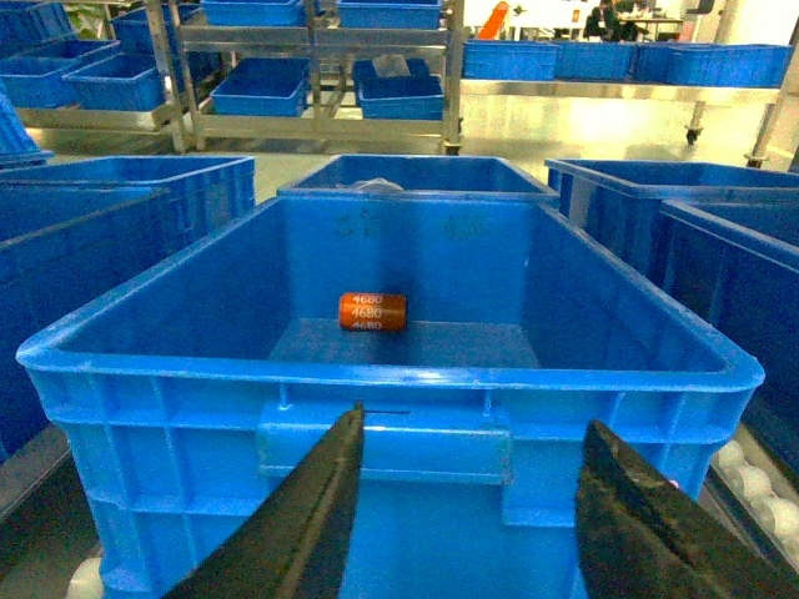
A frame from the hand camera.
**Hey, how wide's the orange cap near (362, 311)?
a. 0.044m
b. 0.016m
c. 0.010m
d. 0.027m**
a. 0.044m

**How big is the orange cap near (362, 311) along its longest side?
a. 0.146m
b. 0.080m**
b. 0.080m

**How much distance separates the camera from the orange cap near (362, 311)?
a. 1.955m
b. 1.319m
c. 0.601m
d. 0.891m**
c. 0.601m

